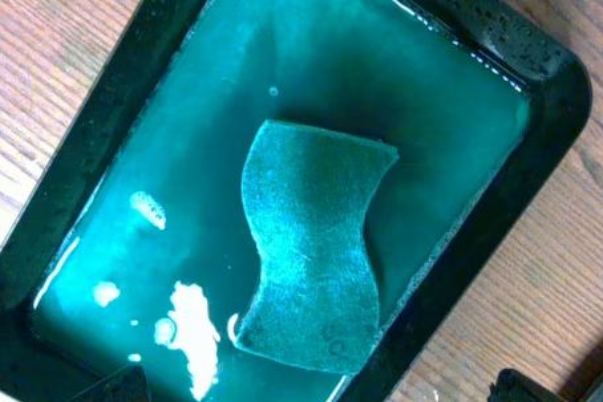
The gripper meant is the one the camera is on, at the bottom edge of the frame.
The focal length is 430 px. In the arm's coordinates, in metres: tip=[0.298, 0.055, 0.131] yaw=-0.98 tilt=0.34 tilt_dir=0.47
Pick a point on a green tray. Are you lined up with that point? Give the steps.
Green tray: pixel (531, 80)
Going straight down, the gripper lands at: (308, 280)
Error right in the image ≈ 0.113 m
Error up in the image ≈ 0.099 m
Image right, in the arm's axes = (cos(yaw), sin(yaw)) = (cos(-0.98), sin(-0.98)) = (0.557, -0.830)
Image up, in the arm's axes = (-sin(yaw), cos(yaw)) = (0.830, 0.557)
Move = error right * image right + error up * image up = 0.113 * (0.557, -0.830) + 0.099 * (0.830, 0.557) = (0.145, -0.039) m
New position = tip + move = (0.298, 0.055) + (0.145, -0.039) = (0.443, 0.016) m
Distance to move = sqrt(0.145^2 + (-0.039)^2) = 0.150 m
Lined up (within 0.02 m)? 0.150 >= 0.02, so no
